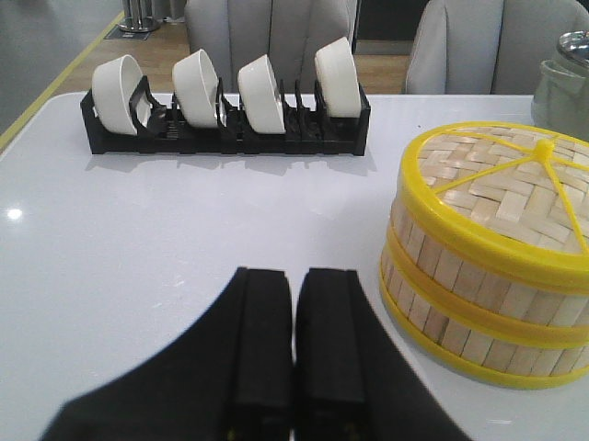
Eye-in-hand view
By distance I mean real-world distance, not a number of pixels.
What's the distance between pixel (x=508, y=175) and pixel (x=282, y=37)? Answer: Roughly 1.245 m.
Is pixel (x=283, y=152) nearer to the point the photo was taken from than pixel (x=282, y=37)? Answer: Yes.
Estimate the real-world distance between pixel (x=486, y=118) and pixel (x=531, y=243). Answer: Roughly 0.566 m.
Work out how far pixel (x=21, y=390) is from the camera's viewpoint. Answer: Roughly 0.364 m.
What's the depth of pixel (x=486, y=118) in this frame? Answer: Roughly 0.823 m.
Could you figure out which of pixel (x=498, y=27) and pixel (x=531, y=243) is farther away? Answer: Pixel (x=498, y=27).
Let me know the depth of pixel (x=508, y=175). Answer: Roughly 0.368 m.
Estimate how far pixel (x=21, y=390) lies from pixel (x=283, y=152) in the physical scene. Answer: Roughly 0.441 m.
